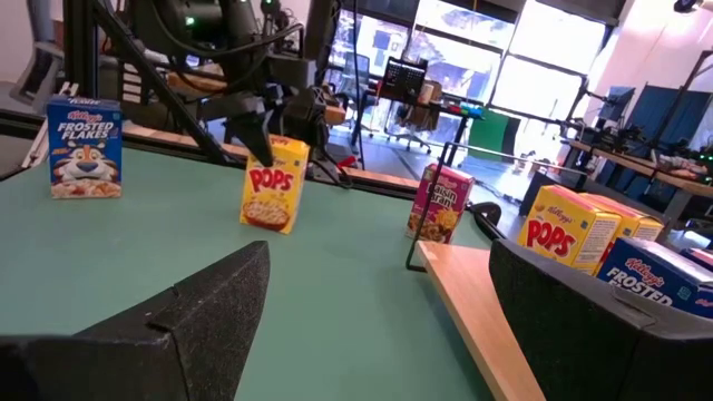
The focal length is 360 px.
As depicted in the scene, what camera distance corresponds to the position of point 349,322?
1.362 ft

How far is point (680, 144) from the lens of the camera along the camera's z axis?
3.28 metres

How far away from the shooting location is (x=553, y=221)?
0.39 m

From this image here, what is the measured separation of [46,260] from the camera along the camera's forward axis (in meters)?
0.39

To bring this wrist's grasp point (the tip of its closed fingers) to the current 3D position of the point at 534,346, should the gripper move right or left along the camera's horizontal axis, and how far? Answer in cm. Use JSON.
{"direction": "right", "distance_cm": 3.2}

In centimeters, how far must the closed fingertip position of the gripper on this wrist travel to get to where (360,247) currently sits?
48.1

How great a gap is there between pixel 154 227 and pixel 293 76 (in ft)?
0.92

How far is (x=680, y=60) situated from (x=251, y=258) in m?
4.79

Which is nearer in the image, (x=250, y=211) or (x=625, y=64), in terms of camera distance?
(x=250, y=211)

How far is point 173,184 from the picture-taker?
2.115 feet

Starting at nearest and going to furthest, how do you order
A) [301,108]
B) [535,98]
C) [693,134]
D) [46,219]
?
1. [46,219]
2. [301,108]
3. [693,134]
4. [535,98]

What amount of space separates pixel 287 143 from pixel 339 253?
18.1cm

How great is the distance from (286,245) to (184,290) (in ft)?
1.55

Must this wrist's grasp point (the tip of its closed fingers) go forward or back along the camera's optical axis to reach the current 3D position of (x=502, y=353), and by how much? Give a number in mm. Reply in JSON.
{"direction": "forward", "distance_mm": 234}

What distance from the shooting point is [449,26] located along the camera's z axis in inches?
153.74

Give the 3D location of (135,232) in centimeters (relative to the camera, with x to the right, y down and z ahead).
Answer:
(-28.9, 4.1, 47.3)

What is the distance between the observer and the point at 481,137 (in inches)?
158.20

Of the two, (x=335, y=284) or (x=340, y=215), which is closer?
(x=335, y=284)

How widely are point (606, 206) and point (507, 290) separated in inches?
13.75

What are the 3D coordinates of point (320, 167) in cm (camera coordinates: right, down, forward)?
(-7.1, -7.0, 74.7)

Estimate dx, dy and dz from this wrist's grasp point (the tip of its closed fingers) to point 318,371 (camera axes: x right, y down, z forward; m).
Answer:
(-0.045, 0.142, 0.230)

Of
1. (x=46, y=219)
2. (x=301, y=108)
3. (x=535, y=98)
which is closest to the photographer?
(x=46, y=219)

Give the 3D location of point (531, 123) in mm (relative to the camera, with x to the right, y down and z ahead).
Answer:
(2039, -903, 4134)

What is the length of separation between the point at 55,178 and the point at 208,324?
55.7 centimetres

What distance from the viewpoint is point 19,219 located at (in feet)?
1.45

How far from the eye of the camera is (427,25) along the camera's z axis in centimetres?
387.4
